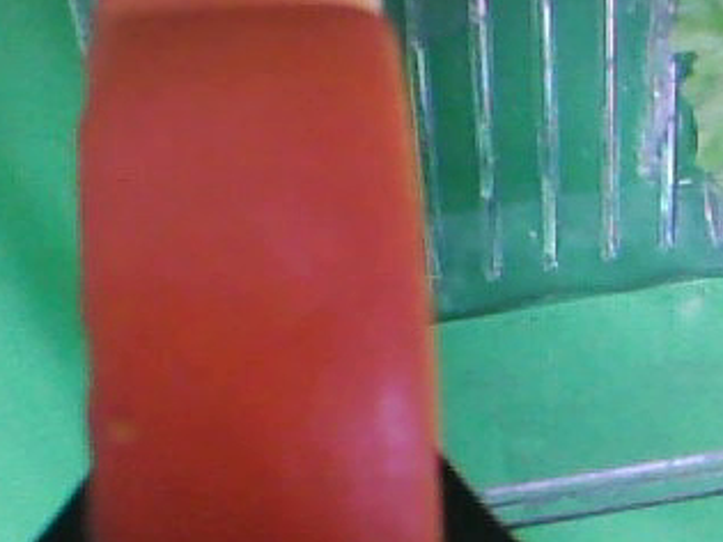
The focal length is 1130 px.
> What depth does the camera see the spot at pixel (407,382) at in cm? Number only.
6
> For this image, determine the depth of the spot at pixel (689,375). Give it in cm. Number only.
21
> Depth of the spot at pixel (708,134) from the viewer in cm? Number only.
21
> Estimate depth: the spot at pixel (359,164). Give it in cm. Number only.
6
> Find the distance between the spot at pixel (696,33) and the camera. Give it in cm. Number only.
20
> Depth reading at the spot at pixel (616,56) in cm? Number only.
20
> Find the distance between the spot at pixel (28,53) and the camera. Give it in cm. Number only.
18
